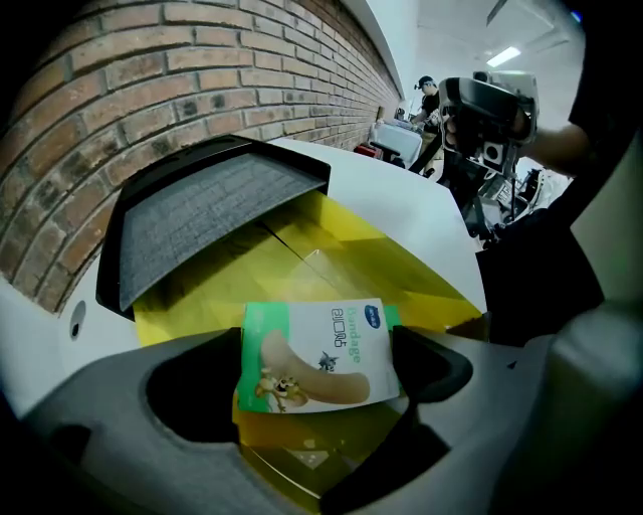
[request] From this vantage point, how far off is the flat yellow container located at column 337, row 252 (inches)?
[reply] About 6.4 inches.
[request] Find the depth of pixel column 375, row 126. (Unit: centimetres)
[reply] About 141.7 centimetres.
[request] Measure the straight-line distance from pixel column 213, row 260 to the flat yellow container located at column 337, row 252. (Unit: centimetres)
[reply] About 13.3 centimetres.
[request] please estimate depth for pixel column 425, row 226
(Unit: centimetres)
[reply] About 22.5 centimetres.
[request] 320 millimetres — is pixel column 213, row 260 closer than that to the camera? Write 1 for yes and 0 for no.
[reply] 1
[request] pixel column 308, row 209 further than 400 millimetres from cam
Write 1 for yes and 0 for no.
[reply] 0
